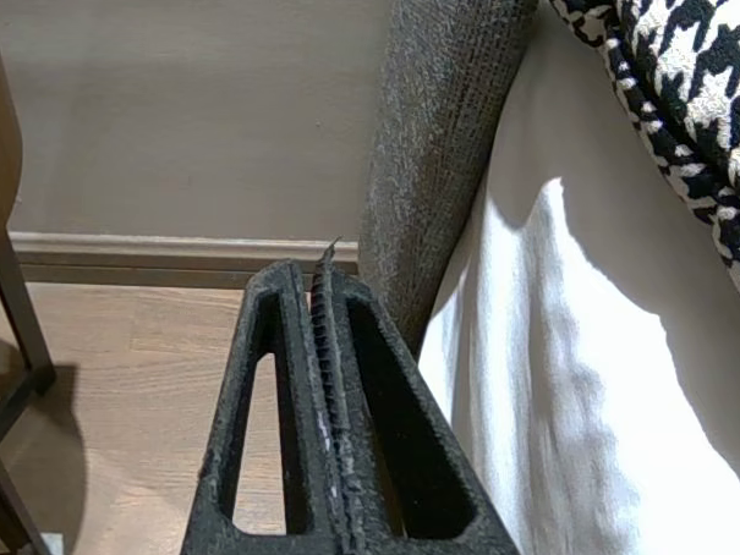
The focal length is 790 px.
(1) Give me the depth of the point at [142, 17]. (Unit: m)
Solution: 0.729 metres or so.
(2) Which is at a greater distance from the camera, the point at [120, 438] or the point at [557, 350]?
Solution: It would be the point at [120, 438].
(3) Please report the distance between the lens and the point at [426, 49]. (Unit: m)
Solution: I'd say 0.462 metres.
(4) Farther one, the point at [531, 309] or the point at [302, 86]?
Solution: The point at [302, 86] is the farther one.
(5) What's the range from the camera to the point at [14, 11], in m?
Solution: Somewhere near 0.718 metres.
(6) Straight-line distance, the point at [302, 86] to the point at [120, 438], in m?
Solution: Around 0.460 metres, point to point.
